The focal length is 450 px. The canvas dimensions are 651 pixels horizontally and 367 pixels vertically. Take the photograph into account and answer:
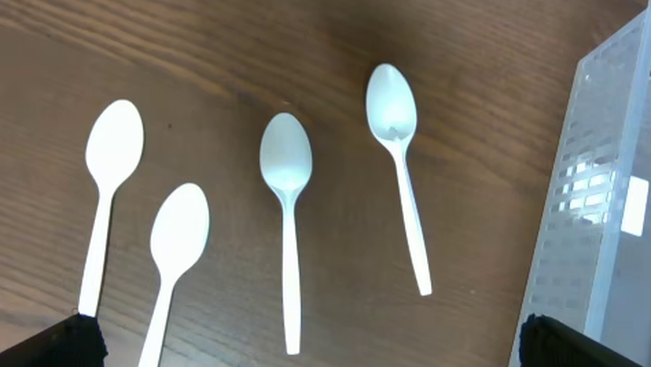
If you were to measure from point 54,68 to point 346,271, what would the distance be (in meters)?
0.256

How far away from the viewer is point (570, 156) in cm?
33.3

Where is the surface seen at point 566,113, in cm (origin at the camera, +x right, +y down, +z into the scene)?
(19.1, -5.6, 36.1)

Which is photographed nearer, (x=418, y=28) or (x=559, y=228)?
(x=559, y=228)

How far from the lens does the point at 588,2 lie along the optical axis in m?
0.384

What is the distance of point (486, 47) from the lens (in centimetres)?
36.3

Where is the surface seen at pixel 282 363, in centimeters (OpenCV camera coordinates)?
(-3.0, 12.1, 30.0)

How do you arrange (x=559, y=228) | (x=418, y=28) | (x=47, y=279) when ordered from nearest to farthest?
(x=47, y=279)
(x=559, y=228)
(x=418, y=28)

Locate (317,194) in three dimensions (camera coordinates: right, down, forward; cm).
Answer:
(-0.6, 0.8, 32.3)

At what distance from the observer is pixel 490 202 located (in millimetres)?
341

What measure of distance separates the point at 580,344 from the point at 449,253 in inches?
10.07

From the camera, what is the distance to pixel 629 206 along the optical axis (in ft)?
1.156

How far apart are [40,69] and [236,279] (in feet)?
0.678

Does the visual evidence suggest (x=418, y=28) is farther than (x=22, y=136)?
Yes

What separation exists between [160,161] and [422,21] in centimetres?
23.0

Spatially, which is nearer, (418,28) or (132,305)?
(132,305)

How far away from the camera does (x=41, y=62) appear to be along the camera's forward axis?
1.019 ft

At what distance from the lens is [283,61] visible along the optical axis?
336 millimetres

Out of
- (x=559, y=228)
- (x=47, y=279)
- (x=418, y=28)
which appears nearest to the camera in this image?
(x=47, y=279)

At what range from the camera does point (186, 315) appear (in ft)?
0.971

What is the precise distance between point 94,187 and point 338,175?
172 millimetres

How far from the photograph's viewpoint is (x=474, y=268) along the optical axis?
0.330m

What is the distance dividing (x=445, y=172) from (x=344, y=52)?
0.392ft
